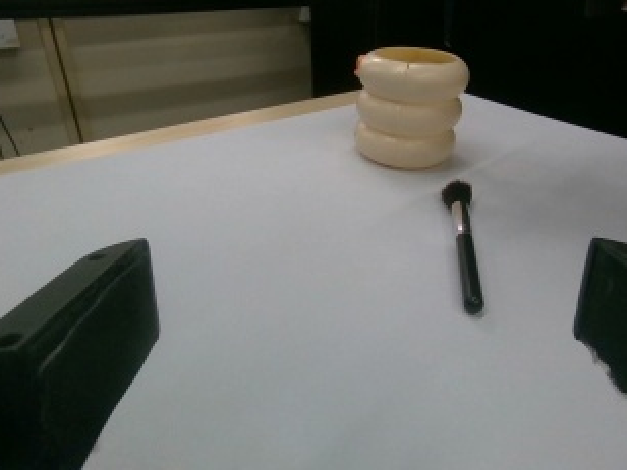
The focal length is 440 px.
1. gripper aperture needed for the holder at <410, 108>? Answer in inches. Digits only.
3.8
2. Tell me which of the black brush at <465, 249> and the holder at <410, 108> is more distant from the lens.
holder
